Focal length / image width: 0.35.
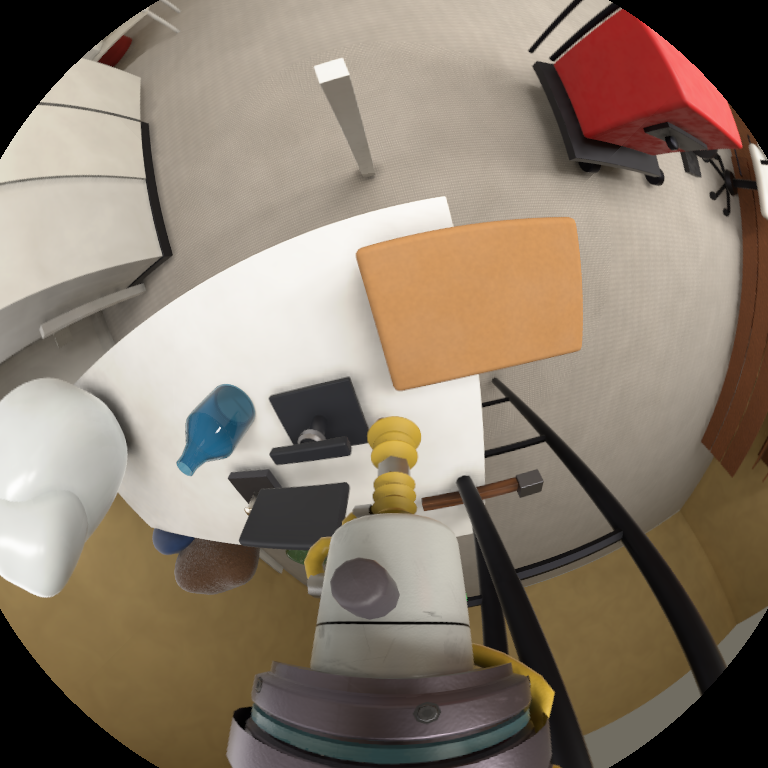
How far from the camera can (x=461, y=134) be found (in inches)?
28.15

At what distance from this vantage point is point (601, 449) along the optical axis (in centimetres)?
147.5

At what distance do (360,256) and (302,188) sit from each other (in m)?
0.969

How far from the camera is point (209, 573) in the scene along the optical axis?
75.0 cm

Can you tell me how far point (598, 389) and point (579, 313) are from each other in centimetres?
146.2

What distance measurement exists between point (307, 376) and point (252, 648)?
9.810 feet

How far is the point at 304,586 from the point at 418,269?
3.883m

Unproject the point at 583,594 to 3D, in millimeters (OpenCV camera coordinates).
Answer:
(3007, 3173, 2330)

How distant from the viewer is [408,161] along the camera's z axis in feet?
2.607

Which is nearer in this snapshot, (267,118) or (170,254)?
(267,118)

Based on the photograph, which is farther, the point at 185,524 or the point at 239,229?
the point at 239,229

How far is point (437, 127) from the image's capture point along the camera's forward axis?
707mm

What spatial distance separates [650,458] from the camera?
1563 millimetres

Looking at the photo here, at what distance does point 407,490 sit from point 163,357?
568 millimetres

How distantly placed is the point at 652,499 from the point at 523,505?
7.915 feet

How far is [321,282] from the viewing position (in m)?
0.354

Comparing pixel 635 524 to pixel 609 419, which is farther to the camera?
pixel 609 419

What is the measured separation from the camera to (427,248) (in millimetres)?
223

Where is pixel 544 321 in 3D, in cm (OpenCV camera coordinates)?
(17.3, -6.8, 24.9)

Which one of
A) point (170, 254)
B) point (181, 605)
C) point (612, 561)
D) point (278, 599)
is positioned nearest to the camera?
point (170, 254)

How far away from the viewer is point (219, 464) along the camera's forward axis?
548mm

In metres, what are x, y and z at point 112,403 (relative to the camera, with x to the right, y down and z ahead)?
(-0.779, 0.056, 0.485)

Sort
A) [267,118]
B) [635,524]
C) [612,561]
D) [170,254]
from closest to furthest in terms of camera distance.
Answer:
[635,524], [267,118], [170,254], [612,561]
